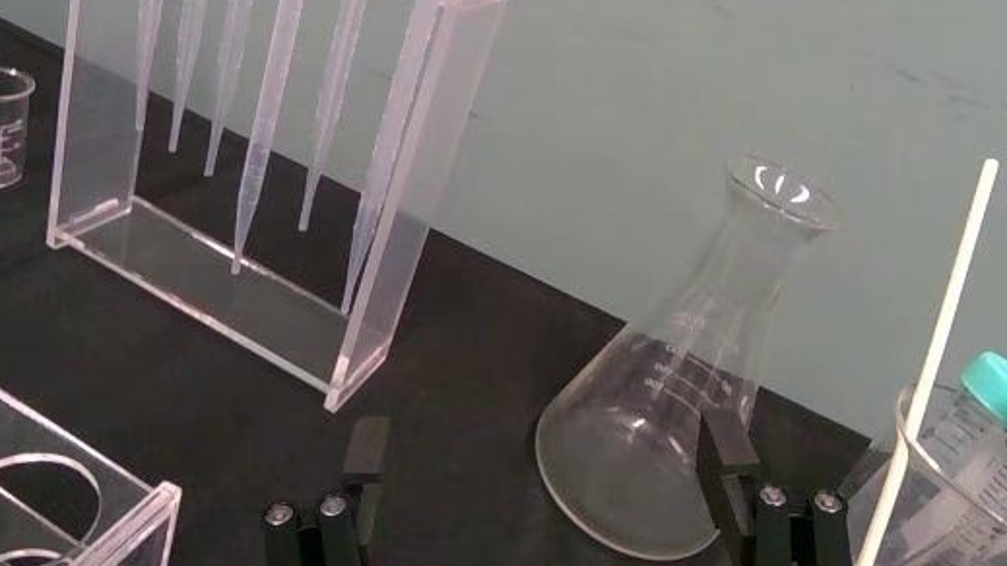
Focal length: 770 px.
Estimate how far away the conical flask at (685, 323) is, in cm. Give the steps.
Physical size ≈ 15.6 cm
Edges: (602, 542), (749, 158)
Apparent size = √((749 - 602)² + (542 - 158)²) = 411 px
Depth = focal length × physical size / apparent size = 770 × 15.6 / 411 = 29.2 cm
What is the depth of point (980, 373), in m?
0.269
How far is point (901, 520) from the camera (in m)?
0.270
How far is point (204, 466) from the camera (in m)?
0.268
